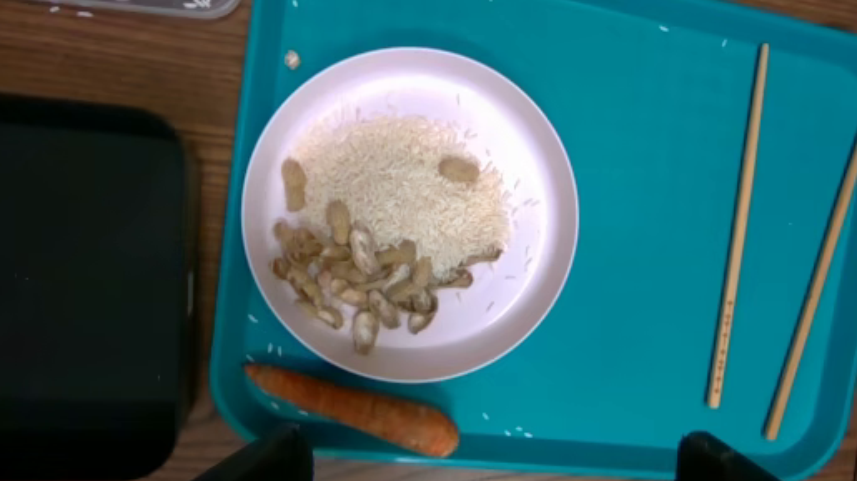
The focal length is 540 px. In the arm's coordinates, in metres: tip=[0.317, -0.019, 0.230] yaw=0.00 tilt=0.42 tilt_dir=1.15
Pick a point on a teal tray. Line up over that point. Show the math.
Teal tray: at (629, 52)
Spot straight below the gripper: (424, 292)
Error right in the picture ≈ 0.128 m
Error up in the picture ≈ 0.147 m
Picture right, in the arm's axes = (cos(yaw), sin(yaw)) = (cos(0.00), sin(0.00)) = (1.000, 0.000)
Picture up, in the arm's axes = (-sin(yaw), cos(yaw)) = (0.000, 1.000)
Move = error right × picture right + error up × picture up = 0.128 × (1.000, 0.000) + 0.147 × (0.000, 1.000) = (0.128, 0.147) m
New position = tip + move = (0.317, -0.019) + (0.128, 0.147) = (0.445, 0.128) m
Distance to move = √(0.128² + 0.147²) = 0.195 m
Lined up already (within 0.02 m)? 0.195 ≥ 0.02, so no
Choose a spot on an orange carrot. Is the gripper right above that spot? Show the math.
Orange carrot: at (411, 425)
Spot straight below the gripper: (424, 292)
Error right in the picture ≈ -0.007 m
Error up in the picture ≈ -0.073 m
Picture right, in the arm's axes = (cos(yaw), sin(yaw)) = (cos(0.00), sin(0.00)) = (1.000, 0.000)
Picture up, in the arm's axes = (-sin(yaw), cos(yaw)) = (0.000, 1.000)
Move = error right × picture right + error up × picture up = -0.007 × (1.000, 0.000) + (-0.073) × (0.000, 1.000) = (-0.007, -0.073) m
New position = tip + move = (0.317, -0.019) + (-0.007, -0.073) = (0.310, -0.092) m
Distance to move = √((-0.007)² + (-0.073)²) = 0.073 m
Lined up (within 0.02 m)? 0.073 ≥ 0.02, so no
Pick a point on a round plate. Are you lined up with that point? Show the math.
Round plate: at (403, 82)
Spot straight below the gripper: (424, 292)
Error right in the picture ≈ -0.011 m
Error up in the picture ≈ 0.119 m
Picture right, in the arm's axes = (cos(yaw), sin(yaw)) = (cos(0.00), sin(0.00)) = (1.000, 0.000)
Picture up, in the arm's axes = (-sin(yaw), cos(yaw)) = (0.000, 1.000)
Move = error right × picture right + error up × picture up = -0.011 × (1.000, 0.000) + 0.119 × (0.000, 1.000) = (-0.011, 0.119) m
New position = tip + move = (0.317, -0.019) + (-0.011, 0.119) = (0.306, 0.100) m
Distance to move = √((-0.011)² + 0.119²) = 0.120 m
Lined up (within 0.02 m)? 0.120 ≥ 0.02, so no
